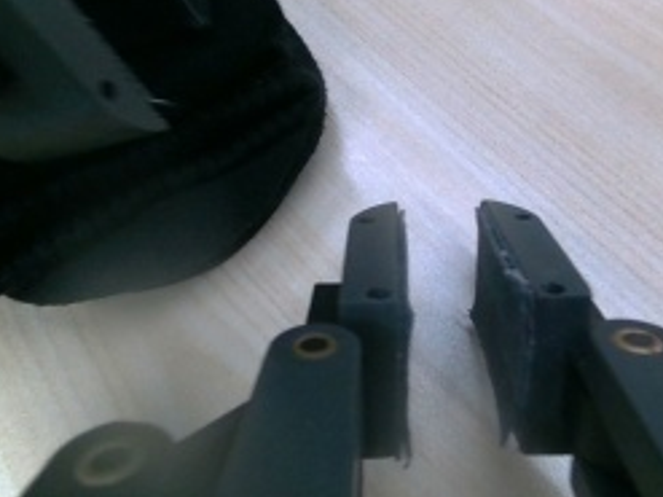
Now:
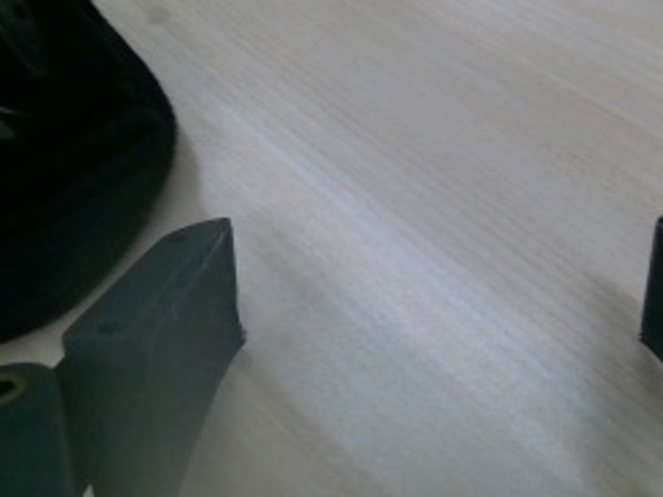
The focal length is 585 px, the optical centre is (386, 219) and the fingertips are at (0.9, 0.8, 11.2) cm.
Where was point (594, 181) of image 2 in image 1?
out of view
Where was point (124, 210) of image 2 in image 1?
[282, 169]
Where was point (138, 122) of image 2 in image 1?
[298, 80]
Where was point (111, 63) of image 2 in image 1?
[270, 17]
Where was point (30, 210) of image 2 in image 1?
[201, 167]
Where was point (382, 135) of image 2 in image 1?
[523, 111]
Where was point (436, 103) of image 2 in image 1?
[578, 81]
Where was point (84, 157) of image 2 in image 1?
[248, 119]
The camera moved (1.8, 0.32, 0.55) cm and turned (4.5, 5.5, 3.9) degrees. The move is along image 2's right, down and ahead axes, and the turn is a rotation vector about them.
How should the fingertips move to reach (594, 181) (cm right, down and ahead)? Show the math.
Same point in image 1: out of view, so can't triangulate
Depth ~ 12.4 cm
Right of the camera = (x - centre x) * depth / focal length = (594 - 386) * 12.4 / 585 = 4.4 cm
Down from the camera = (y - centre y) * depth / focal length = (181 - 219) * 12.4 / 585 = -0.8 cm
From the fingertips = (right, down, depth) - fingertips = (4.4, -0.8, 12.4) - (0.9, 0.8, 11.2) = (3.5, -1.6, 1.2) cm
Would closing now pinch that exact spot? no
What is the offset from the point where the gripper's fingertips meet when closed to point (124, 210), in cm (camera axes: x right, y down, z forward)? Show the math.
Same point in image 1: (282, 169)
Lens distortion: small
With the camera's turn undone = (282, 169) rotated by (-4.5, -5.5, -3.9) degrees = (222, 224)
Shift in x = 222 - 124 = 98 px
Pixels from centre = 222 - 386 = -164 px
Depth = (focal length * move right - pixels from centre * move ahead) / shift = (585 * 1.8 - (-164) * 0.55) / 98 = (1053 - (-90.2)) / 98 = 1143.2 / 98 = 11.7 cm
Right of the camera = (x - centre x) * depth / focal length = (124 - 386) * 11.7 / 585 = -5.2 cm
Down from the camera = (y - centre y) * depth / focal length = (210 - 219) * 11.7 / 585 = -0.2 cm
From the fingertips = (right, down, depth) - fingertips = (-5.2, -0.2, 11.7) - (0.9, 0.8, 11.2) = (-6.1, -1.0, 0.5) cm
Would closing now pinch that exact spot? no
